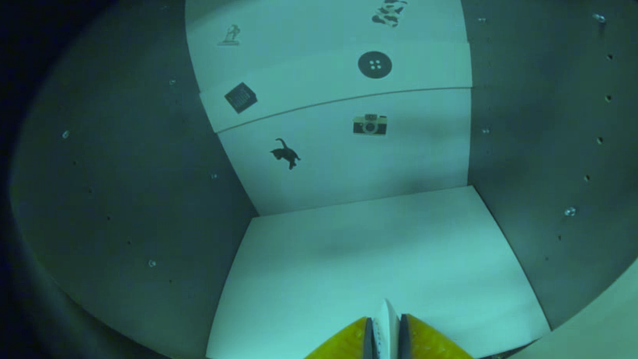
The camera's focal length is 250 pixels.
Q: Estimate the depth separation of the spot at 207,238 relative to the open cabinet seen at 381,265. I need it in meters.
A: 0.04 m
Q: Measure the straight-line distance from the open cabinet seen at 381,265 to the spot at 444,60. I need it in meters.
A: 0.28 m
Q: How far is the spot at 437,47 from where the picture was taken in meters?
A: 0.24 m
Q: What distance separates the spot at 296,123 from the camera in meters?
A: 0.32 m
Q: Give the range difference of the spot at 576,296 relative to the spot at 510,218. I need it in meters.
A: -0.12 m
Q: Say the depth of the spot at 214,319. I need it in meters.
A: 0.23 m
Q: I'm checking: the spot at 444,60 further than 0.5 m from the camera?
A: No
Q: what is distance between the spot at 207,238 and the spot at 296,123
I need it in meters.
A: 0.19 m
